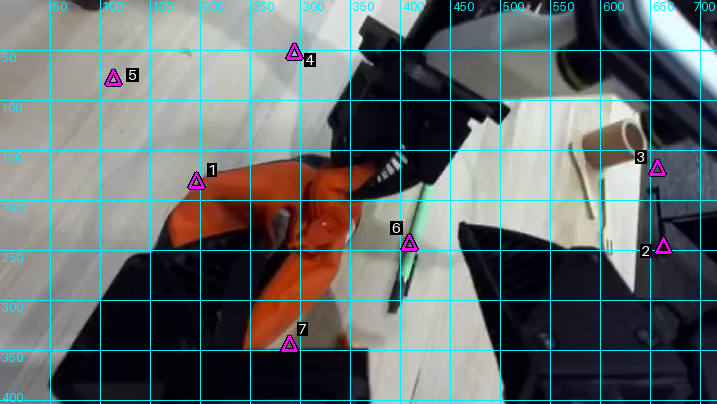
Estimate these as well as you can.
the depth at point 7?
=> 33.0 centimetres
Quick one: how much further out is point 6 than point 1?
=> 7.7 centimetres
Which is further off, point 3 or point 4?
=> Point 3
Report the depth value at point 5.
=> 31.3 centimetres
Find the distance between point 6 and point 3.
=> 272.1 centimetres
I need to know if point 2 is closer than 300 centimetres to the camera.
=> Yes
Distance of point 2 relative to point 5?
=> 274.3 centimetres
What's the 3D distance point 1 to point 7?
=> 15.0 centimetres
